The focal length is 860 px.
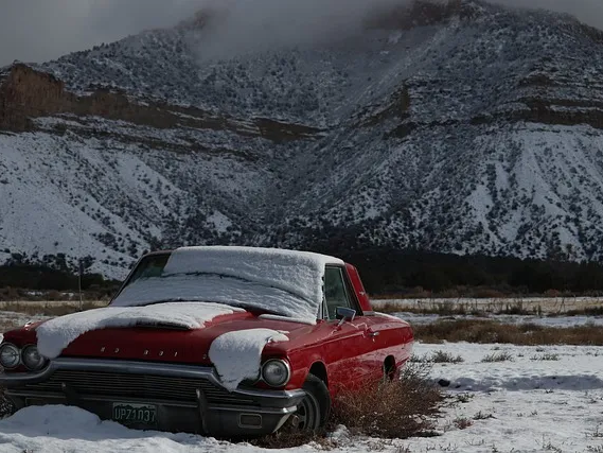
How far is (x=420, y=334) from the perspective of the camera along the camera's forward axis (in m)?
22.3

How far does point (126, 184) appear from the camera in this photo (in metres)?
79.1

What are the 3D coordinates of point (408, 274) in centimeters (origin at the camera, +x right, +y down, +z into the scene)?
(754, 336, 6053)

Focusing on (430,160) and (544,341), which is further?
(430,160)

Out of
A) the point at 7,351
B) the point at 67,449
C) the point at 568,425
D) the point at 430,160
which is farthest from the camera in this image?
the point at 430,160

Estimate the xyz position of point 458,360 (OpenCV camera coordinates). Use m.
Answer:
(2.55, 2.17, 13.97)

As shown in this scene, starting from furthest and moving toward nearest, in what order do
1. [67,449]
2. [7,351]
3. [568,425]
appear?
[568,425], [7,351], [67,449]

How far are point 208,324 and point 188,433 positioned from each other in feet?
2.62

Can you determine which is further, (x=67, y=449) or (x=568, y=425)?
(x=568, y=425)

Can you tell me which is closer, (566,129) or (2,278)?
(2,278)

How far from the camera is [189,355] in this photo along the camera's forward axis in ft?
18.3

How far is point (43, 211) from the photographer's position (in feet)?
227

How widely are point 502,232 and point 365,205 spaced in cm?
1174

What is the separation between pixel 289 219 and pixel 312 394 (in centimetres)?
7241

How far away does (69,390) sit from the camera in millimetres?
5724

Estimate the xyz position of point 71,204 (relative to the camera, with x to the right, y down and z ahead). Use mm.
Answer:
(-19193, -1857, 72067)

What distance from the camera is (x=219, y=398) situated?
554cm

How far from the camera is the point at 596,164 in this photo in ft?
242

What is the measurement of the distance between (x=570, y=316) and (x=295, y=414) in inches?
1119

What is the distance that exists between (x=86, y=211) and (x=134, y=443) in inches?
2714

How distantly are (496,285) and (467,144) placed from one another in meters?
23.1

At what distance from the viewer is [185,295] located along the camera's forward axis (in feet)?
22.8

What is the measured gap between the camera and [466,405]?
8939 mm
